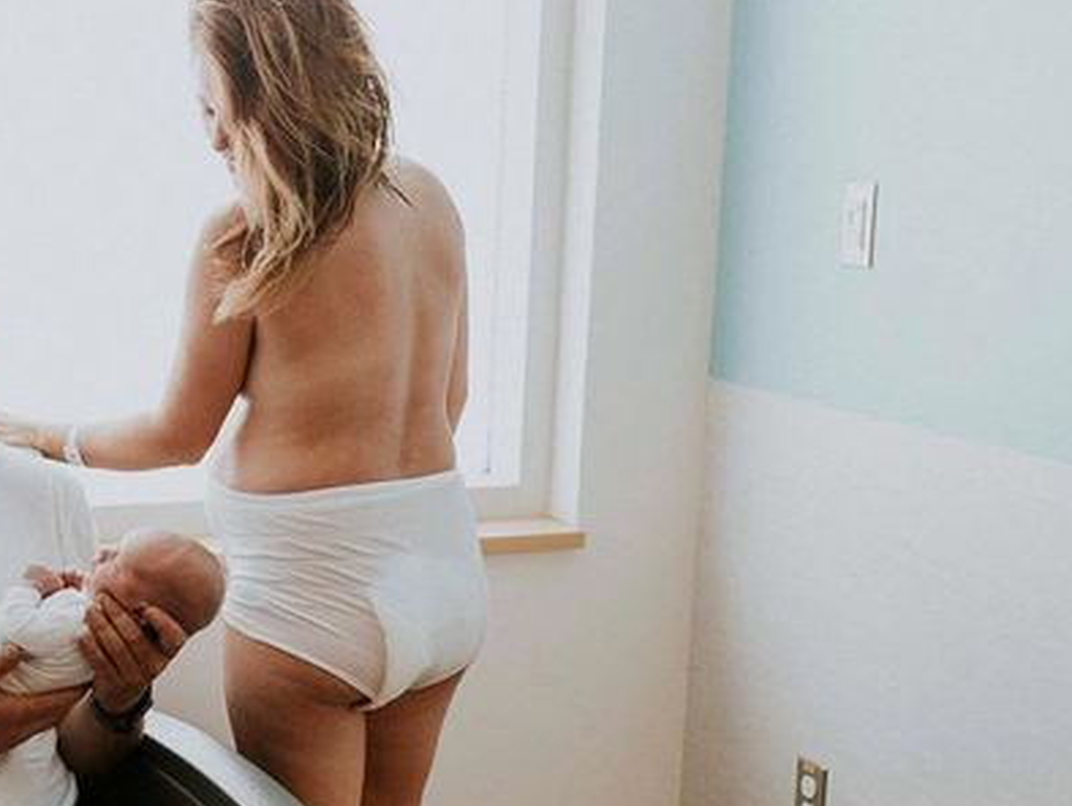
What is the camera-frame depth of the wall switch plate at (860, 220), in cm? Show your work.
Edges: (862, 181), (856, 269)
True size across the view ≈ 11.3 cm
Size in the image = √((862 - 856)² + (269 - 181)²) = 88 px
Focal length ≈ 2060 px
Depth = focal length × true size / size in the image = 2060 × 11.3 / 88 = 264.5 cm
